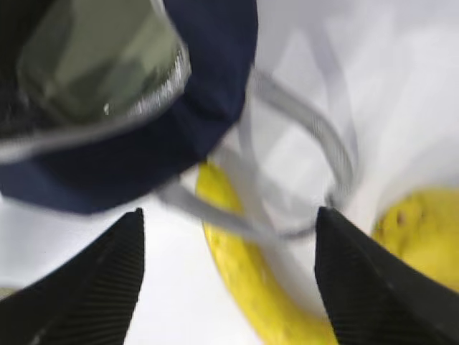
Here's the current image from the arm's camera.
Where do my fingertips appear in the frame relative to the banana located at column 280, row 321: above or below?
above
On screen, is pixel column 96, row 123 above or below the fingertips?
above
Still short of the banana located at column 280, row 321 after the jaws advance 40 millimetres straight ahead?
yes
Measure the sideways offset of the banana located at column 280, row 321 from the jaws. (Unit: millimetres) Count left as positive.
-40
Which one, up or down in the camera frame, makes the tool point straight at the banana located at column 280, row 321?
down
